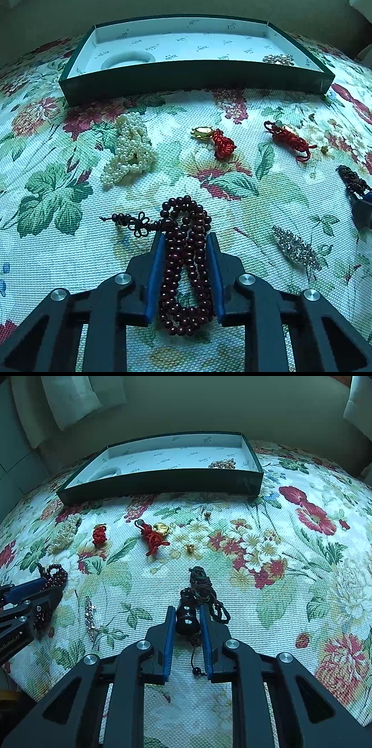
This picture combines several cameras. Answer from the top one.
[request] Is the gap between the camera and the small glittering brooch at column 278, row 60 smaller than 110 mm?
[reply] nope
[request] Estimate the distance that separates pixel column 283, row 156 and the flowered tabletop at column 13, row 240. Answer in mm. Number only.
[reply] 231
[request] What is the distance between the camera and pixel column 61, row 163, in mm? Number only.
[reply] 158
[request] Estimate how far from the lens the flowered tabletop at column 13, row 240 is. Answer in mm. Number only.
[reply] 121
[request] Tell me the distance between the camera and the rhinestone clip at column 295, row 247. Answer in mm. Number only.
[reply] 121
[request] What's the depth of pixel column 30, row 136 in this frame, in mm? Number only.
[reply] 175
